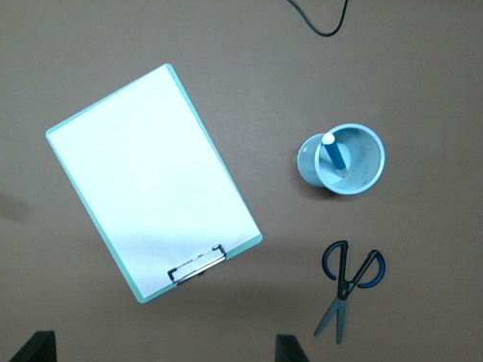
In a straight line, how far is the blue marker from the fingertips? (Unit: cm) No need to be exact. Straight-line range from the fingertips to the blue marker: 37 cm.
The clipboard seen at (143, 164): offset from the fingertips, in the hand frame? (Unit: cm) No need to be exact. The move that takes the tool tip to the clipboard, in its own frame, is 6 cm left, 8 cm up and 43 cm forward.
